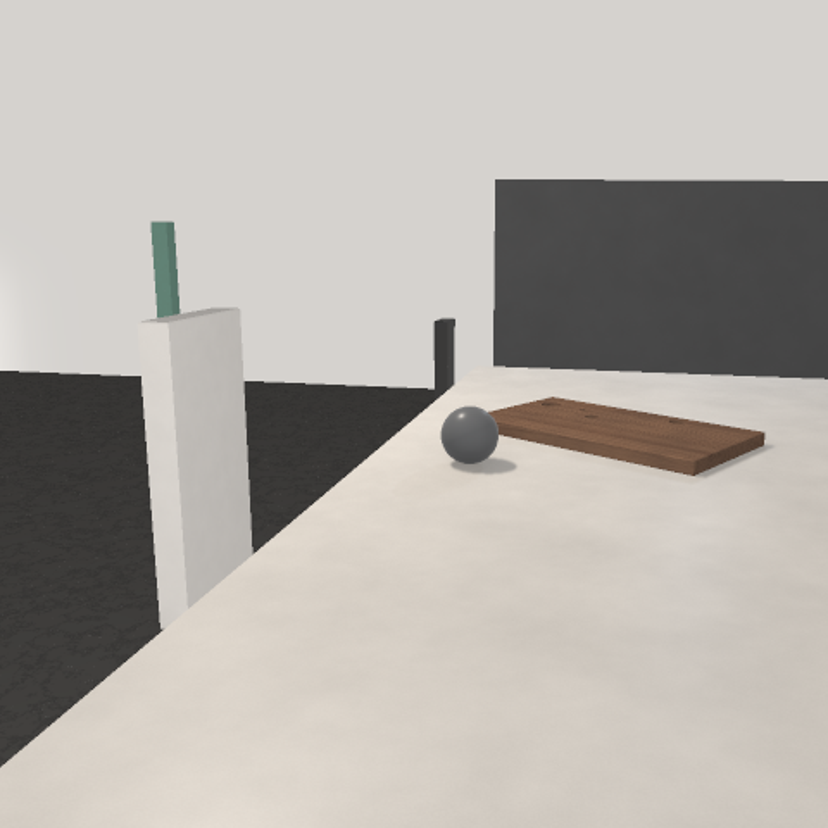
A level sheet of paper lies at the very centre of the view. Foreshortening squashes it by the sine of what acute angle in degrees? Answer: 12 degrees.
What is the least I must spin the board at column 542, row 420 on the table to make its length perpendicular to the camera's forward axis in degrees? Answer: 46 degrees.
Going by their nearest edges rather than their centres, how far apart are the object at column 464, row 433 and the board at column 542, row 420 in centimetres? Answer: 6 cm.
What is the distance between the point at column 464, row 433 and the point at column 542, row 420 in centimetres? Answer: 13 cm.
